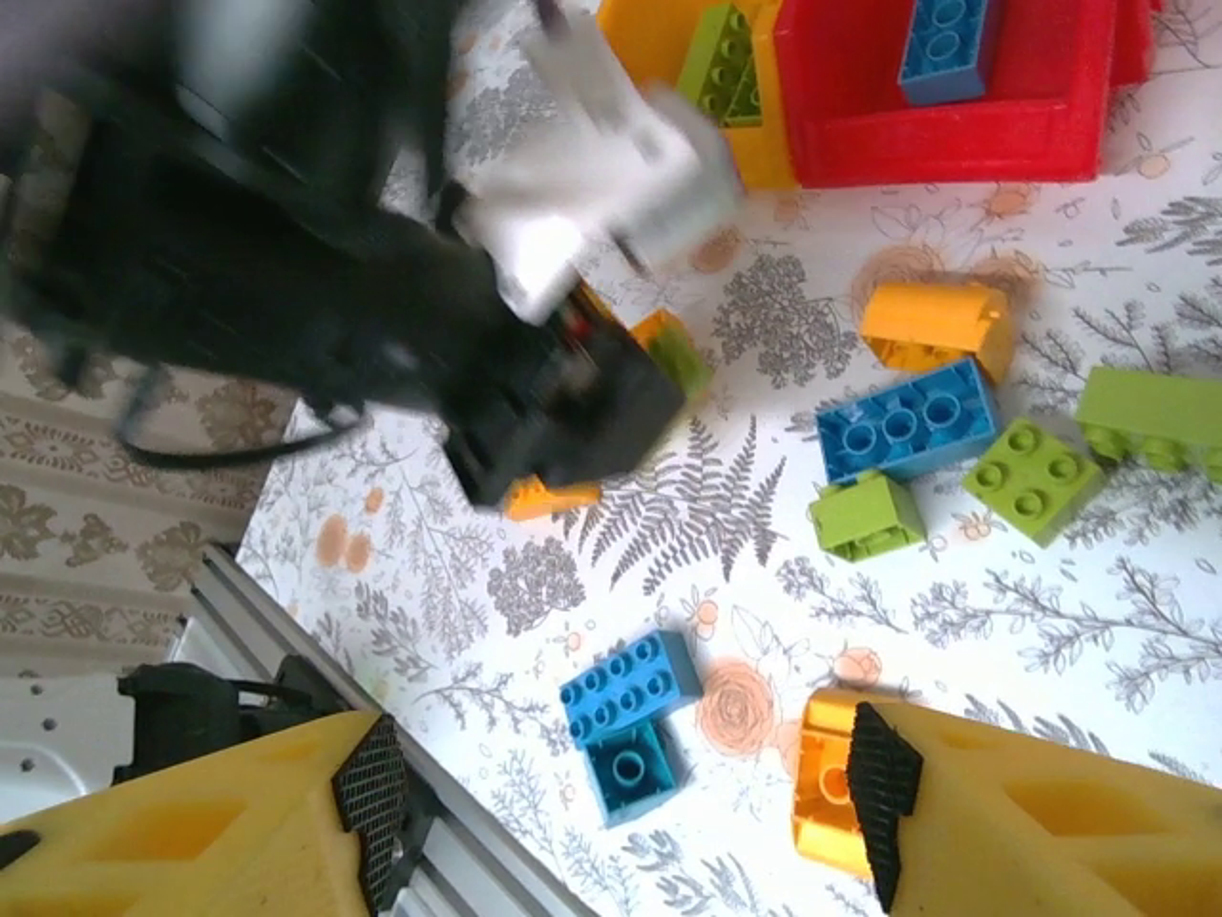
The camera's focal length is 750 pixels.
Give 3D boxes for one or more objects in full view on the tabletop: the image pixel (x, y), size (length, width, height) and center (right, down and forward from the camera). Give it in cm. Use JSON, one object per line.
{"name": "orange toy brick", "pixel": [911, 327], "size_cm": [4.8, 2.8, 3.4], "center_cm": [12.8, -4.8, 28.5]}

